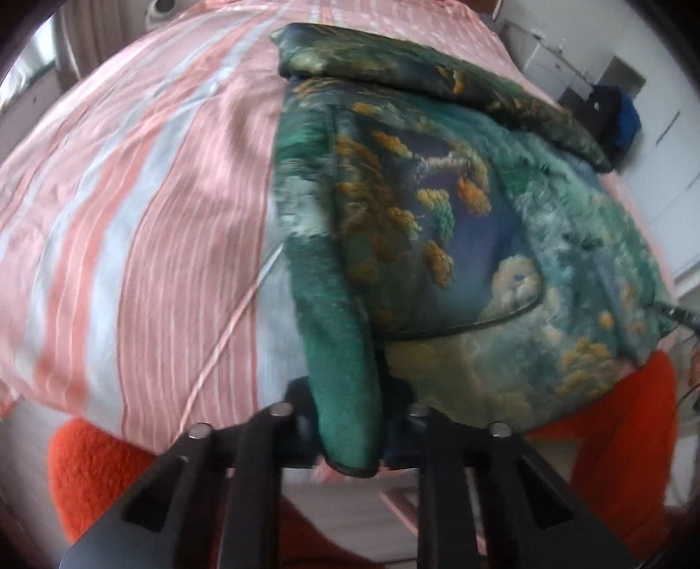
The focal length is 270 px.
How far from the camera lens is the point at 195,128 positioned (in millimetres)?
172

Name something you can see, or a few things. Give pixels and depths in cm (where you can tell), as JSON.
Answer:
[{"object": "white nightstand", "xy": [546, 61]}, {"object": "padded green jacket", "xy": [437, 218], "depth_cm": 13.8}, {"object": "pink striped bed sheet", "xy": [153, 218], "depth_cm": 13.3}, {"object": "dark blue garment", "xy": [623, 117]}]

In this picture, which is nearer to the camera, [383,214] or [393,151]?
[383,214]

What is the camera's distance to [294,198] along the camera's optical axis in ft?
0.36

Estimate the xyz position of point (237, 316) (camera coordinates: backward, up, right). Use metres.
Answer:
(-0.124, -0.012, -0.053)

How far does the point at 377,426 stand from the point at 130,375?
12.7cm

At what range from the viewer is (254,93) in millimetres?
205

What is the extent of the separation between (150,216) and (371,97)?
18.9cm

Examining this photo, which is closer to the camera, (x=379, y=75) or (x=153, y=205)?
(x=153, y=205)

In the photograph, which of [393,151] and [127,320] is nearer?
[127,320]

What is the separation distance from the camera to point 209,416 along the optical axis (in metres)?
0.11

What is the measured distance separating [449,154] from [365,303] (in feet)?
0.42

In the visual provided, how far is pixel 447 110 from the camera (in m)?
0.22

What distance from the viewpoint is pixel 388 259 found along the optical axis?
0.12 m

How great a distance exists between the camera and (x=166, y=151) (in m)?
0.16

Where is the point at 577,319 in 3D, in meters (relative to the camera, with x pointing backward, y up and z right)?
(-0.133, -0.020, 0.156)

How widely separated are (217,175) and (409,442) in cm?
18.5

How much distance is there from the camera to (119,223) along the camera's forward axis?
0.13 meters
